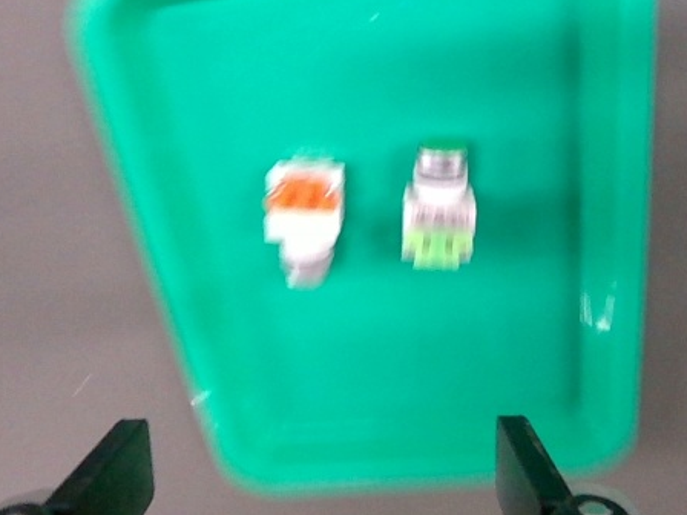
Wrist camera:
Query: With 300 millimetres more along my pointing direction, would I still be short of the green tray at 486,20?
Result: no
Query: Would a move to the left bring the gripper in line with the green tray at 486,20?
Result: no
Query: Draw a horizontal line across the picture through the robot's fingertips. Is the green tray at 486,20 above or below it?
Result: above
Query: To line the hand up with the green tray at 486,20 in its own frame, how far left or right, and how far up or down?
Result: 71 millimetres to the right, then 155 millimetres up
